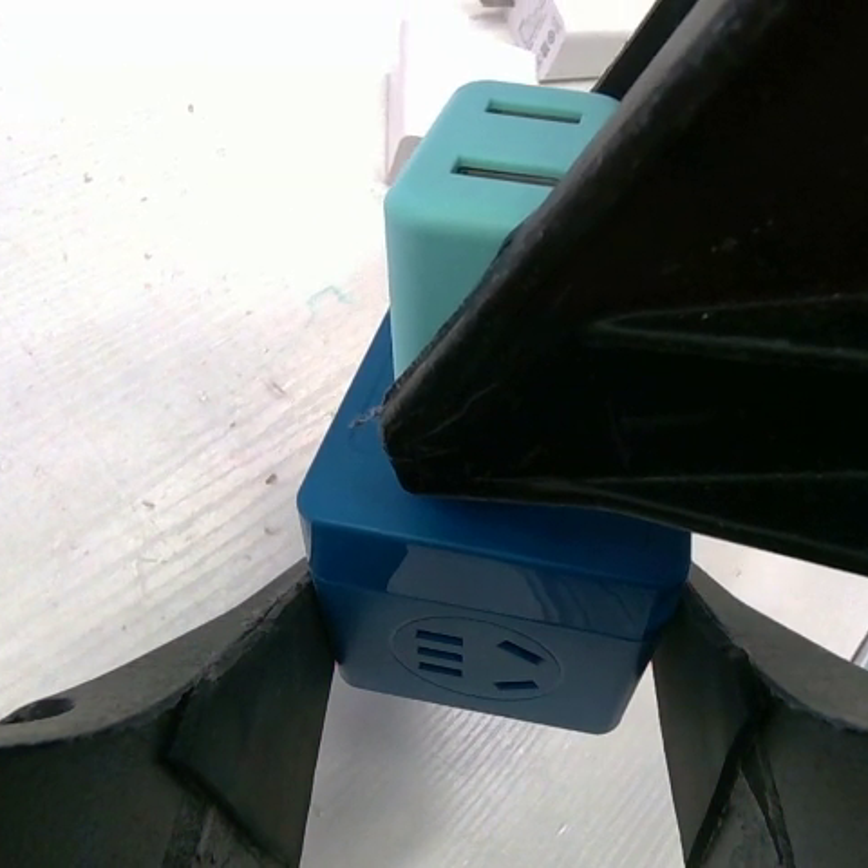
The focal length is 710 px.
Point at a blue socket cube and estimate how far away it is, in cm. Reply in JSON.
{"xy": [509, 610], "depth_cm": 10.7}
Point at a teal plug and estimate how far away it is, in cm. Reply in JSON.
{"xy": [503, 143], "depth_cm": 8.6}
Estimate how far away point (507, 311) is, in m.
0.071
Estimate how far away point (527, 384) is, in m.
0.076
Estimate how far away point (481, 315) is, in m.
0.072
